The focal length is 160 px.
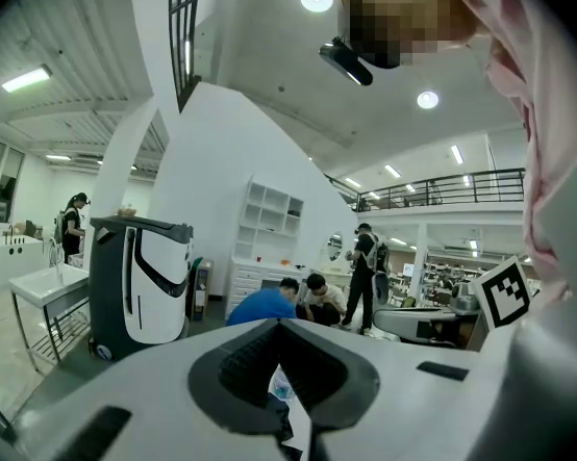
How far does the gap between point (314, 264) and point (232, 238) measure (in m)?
1.579

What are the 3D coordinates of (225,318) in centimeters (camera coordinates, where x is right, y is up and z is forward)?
(-78.1, -111.0, 169.7)

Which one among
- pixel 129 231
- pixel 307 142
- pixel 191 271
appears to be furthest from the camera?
pixel 307 142

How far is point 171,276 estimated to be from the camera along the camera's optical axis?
2.750ft

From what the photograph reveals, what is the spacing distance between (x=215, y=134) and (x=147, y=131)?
4.210 feet

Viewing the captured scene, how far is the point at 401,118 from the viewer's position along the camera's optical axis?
13.235ft

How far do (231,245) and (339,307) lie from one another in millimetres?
1737

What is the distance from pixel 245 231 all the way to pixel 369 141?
6271 mm

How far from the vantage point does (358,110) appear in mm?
4406

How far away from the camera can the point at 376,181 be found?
7.308 m

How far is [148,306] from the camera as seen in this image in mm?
702

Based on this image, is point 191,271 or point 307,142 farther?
point 307,142

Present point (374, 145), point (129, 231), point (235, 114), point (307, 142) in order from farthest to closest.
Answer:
point (307, 142), point (374, 145), point (235, 114), point (129, 231)

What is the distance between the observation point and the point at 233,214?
228.2cm

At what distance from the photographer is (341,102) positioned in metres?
4.280

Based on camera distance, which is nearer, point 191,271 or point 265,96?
point 191,271

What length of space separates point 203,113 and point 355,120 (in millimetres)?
5071

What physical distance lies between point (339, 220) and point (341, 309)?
192.2 centimetres

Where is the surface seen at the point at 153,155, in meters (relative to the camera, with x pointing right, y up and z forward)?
(-2.952, 1.747, 2.645)

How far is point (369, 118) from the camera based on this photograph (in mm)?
4560

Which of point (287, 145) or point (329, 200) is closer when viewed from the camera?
point (287, 145)

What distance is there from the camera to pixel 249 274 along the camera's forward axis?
6.048ft

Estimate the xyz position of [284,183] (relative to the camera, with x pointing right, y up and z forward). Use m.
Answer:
(-0.057, 0.814, 2.683)
